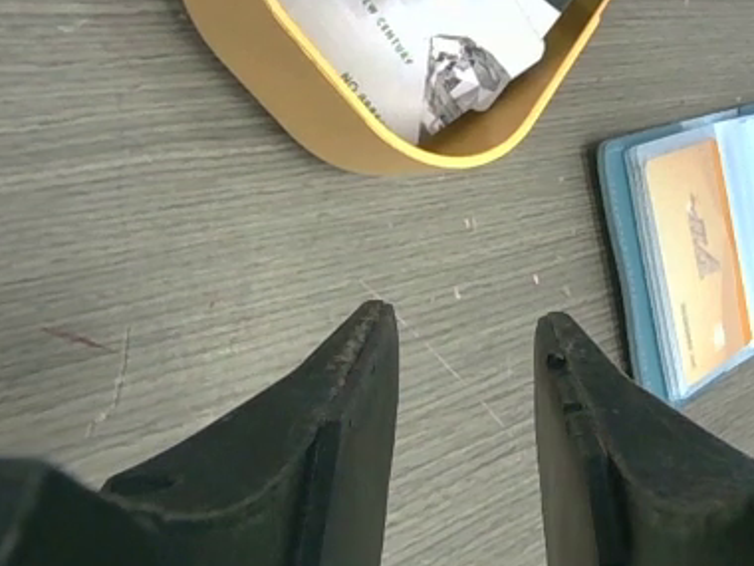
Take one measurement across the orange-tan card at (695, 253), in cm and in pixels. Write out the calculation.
Actual span ≈ 8.5 cm
Endpoints: (676, 149), (716, 368)
Span in pixels = √((716 − 676)² + (368 − 149)²) = 223 px
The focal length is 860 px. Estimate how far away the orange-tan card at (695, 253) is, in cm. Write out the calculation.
Depth = focal length × actual span / span in pixels = 860 × 8.5 / 223 = 32.8 cm
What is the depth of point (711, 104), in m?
0.36
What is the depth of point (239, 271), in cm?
21.6
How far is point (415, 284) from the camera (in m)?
0.25
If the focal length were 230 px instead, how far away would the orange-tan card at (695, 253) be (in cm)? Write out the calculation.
Depth = focal length × actual span / span in pixels = 230 × 8.5 / 223 = 8.8 cm
